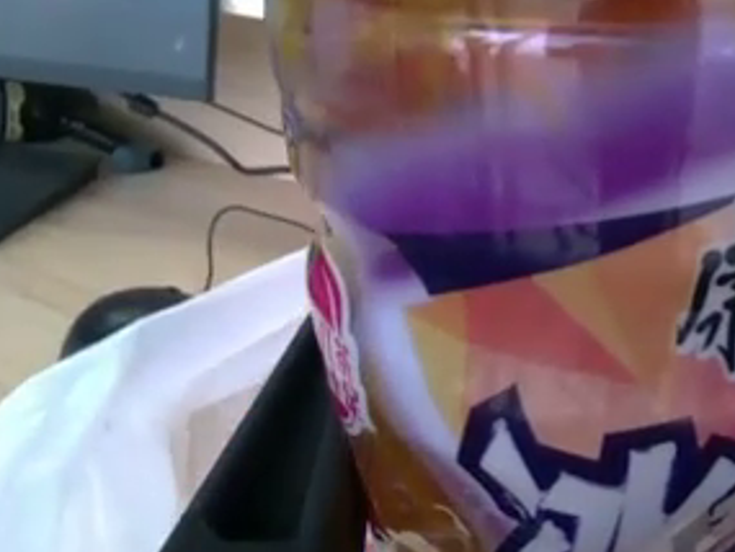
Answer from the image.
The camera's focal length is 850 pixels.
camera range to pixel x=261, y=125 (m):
0.762
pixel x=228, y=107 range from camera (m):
0.767
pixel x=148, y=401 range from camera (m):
0.344
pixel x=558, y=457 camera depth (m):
0.067
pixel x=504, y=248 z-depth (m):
0.061
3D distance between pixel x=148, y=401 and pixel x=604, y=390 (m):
0.301
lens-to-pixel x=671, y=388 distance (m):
0.063
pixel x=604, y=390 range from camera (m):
0.063
